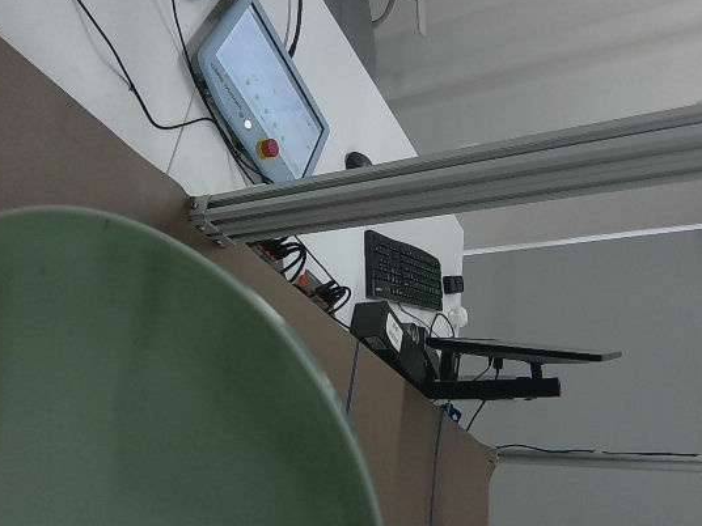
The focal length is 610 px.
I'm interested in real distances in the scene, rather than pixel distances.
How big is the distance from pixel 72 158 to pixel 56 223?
39.9 centimetres

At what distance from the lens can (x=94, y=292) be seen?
19.5cm

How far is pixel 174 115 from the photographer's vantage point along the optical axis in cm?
78.8

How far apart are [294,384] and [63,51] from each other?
58.9 centimetres

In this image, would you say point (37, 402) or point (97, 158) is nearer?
point (37, 402)

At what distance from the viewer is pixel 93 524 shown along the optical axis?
0.608 ft

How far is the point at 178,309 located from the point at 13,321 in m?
0.051

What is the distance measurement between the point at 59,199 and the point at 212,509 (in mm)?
425

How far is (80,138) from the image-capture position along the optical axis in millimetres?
554

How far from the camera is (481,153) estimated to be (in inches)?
21.16

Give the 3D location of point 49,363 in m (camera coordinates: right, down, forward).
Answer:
(-0.095, 0.032, 0.191)

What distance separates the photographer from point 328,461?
7.65 inches

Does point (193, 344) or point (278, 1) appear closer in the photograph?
point (193, 344)

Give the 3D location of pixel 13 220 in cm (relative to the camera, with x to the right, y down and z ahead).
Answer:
(-10.4, -1.3, 18.5)

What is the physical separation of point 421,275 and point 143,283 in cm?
123.8

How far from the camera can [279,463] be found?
0.645 ft

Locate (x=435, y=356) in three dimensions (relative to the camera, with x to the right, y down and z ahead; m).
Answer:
(0.176, 0.195, 1.280)

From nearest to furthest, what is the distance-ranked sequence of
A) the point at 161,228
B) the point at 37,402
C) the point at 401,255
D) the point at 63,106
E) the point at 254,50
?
the point at 37,402 → the point at 63,106 → the point at 161,228 → the point at 254,50 → the point at 401,255

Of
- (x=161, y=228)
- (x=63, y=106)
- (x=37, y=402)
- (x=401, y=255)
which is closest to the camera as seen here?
(x=37, y=402)

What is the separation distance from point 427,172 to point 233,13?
47.9 centimetres

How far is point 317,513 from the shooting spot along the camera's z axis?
194mm

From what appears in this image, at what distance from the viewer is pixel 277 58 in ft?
3.167

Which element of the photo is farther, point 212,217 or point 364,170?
point 212,217
